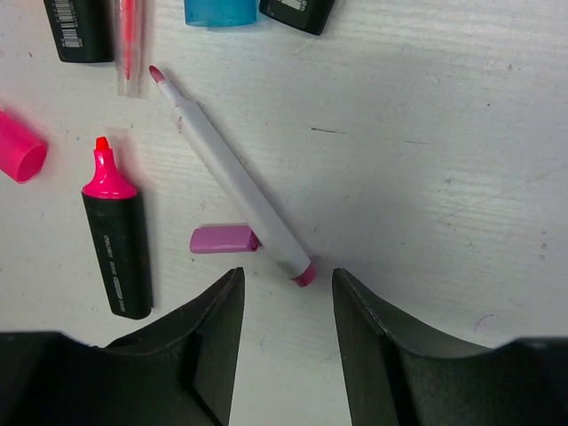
Operator: Sweeping your eyes across this photo in one direction, from which side, left or right, should you start so that the lilac cap @ [235, 239] is seen before the pink cap @ [22, 148]?
Robot: right
Operator: Picture this frame reflected across its vertical center line. On which side of the pink cap @ [22, 148], left or right, does the lilac cap @ [235, 239] land?
Robot: left
Operator: In top-left-origin pixel coordinates, would checking whether the y of the pink cap @ [22, 148] exceeds the y of the lilac cap @ [235, 239] return true?
Robot: no
